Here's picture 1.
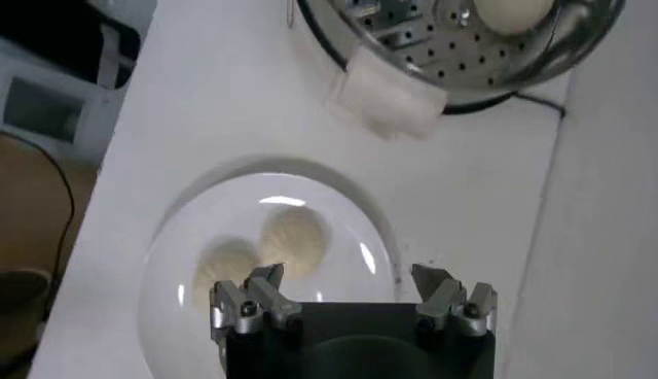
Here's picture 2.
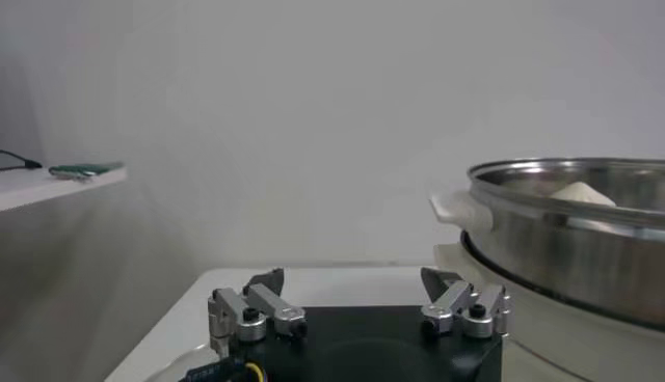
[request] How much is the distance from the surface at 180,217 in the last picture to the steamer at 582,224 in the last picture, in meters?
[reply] 0.633 m
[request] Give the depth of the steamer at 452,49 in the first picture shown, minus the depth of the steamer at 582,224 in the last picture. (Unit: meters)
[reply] 0.107 m
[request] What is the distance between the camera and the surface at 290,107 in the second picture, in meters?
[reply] 0.608 m
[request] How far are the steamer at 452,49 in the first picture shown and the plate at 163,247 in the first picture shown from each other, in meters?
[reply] 0.380 m
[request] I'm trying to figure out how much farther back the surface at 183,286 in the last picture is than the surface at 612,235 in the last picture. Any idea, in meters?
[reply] 0.477 m
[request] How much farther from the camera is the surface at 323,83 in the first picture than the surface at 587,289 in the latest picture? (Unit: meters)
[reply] 0.226 m
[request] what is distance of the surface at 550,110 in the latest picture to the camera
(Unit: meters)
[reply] 0.592 m
